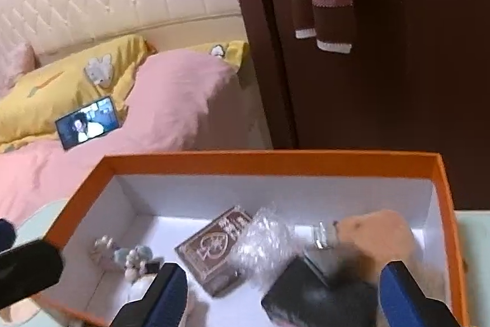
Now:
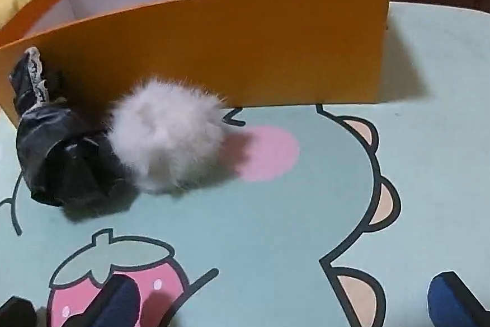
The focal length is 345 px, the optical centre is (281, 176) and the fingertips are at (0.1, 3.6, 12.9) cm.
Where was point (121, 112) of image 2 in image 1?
out of view
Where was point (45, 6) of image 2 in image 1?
[95, 192]
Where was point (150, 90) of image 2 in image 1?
out of view
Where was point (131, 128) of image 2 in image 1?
out of view
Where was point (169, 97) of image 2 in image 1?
out of view
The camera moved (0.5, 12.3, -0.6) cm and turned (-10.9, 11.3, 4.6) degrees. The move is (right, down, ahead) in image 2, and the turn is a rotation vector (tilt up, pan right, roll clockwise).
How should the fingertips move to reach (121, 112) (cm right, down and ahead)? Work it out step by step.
Same point in image 1: out of view, so can't triangulate
Depth ~ 14.3 cm
Right of the camera ~ -7.3 cm
Down from the camera ~ -2.9 cm
Offset = (right, down, depth) - fingertips = (-7.3, -2.9, 14.3) - (0.1, 3.6, 12.9) = (-7.4, -6.5, 1.4) cm
Between the fingers? no
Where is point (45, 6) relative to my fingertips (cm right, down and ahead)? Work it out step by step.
Same point in image 1: (95, 192)
Lens distortion: too large to triangulate
Depth ~ 20.2 cm
Right of the camera ~ -18.9 cm
Down from the camera ~ -13.6 cm
Offset = (right, down, depth) - fingertips = (-18.9, -13.6, 20.2) - (0.1, 3.6, 12.9) = (-19.0, -17.2, 7.3) cm
Between the fingers? no
